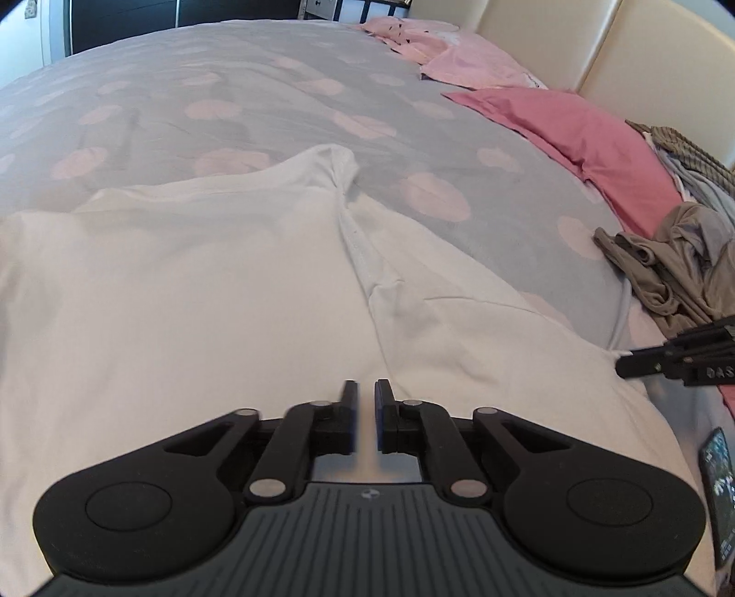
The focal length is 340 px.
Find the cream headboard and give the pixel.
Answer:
(643, 51)

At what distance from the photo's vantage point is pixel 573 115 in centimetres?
48.5

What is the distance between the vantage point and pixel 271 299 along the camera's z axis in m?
0.193

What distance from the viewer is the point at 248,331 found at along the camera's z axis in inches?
6.98

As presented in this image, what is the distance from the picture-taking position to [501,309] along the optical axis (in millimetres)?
210

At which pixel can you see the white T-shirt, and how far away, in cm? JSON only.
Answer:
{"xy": [193, 294], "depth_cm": 18.1}

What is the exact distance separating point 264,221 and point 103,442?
0.583 feet

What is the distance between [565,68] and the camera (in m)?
0.689

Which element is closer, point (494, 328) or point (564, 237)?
point (494, 328)

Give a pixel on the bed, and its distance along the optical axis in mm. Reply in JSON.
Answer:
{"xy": [285, 97], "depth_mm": 390}

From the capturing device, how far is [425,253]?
0.230m

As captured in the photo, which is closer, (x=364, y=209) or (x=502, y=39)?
(x=364, y=209)

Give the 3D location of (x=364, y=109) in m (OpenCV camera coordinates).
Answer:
(-0.009, -0.267, 0.407)

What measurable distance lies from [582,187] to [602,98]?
0.516 metres

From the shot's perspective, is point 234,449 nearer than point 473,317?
Yes

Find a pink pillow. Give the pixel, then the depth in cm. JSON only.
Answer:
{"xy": [579, 133], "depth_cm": 46.5}

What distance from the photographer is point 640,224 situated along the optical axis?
15.29 inches

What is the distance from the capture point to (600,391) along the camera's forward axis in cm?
19.6

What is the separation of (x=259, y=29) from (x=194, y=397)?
107.5 cm

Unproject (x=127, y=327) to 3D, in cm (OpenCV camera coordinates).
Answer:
(-13.7, 1.1, 15.7)

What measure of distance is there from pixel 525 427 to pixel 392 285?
0.129 m
